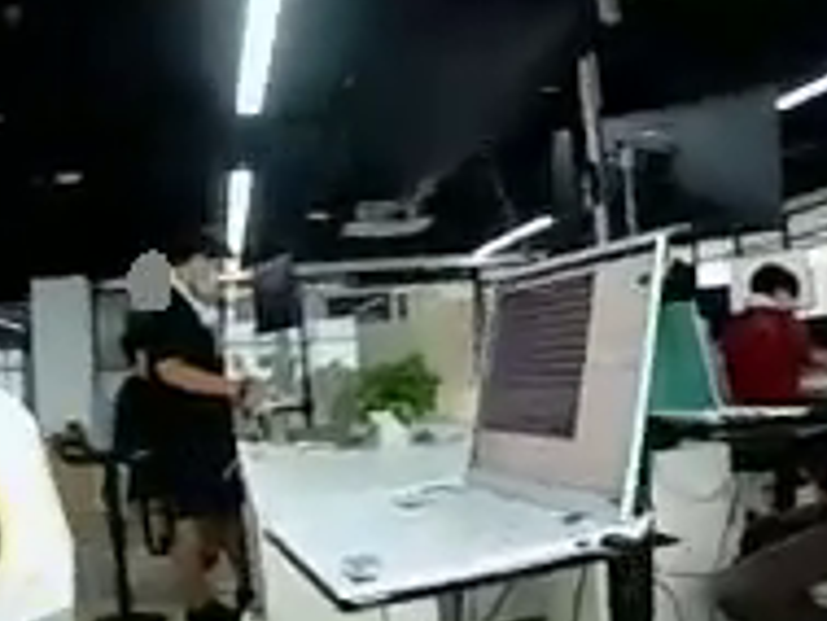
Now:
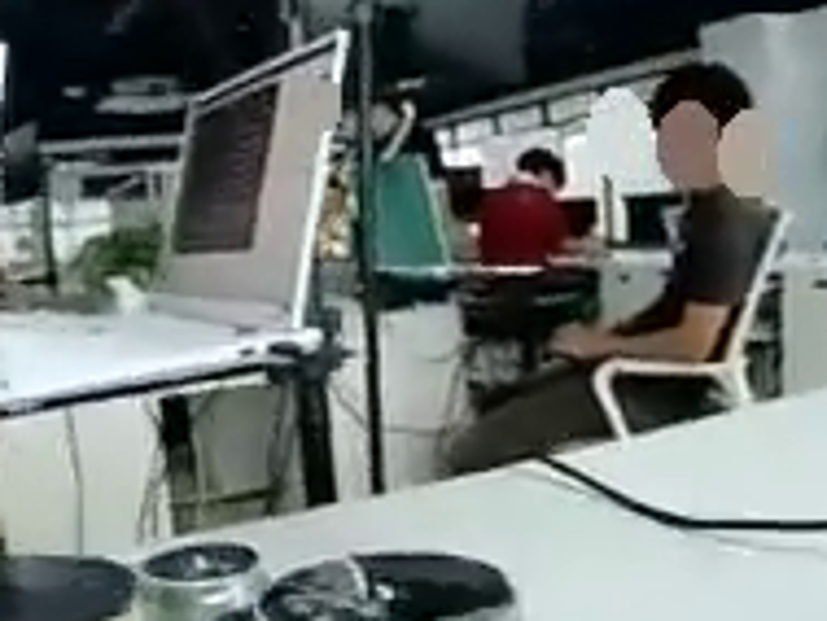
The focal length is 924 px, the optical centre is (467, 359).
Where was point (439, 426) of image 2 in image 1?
[713, 569]
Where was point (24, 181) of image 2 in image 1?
[280, 311]
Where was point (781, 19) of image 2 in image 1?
out of view
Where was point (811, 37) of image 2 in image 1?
out of view
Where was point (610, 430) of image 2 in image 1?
out of view
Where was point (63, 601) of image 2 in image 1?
out of view
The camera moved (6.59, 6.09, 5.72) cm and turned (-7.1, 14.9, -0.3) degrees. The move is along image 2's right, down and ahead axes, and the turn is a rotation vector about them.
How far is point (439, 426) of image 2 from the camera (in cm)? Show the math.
In image 1: (713, 569)
Lens distortion: too large to triangulate
Depth by eye: about 218.1 cm
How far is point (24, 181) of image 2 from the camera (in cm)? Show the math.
In image 1: (280, 311)
Lens distortion: too large to triangulate
Depth by eye: about 433.5 cm
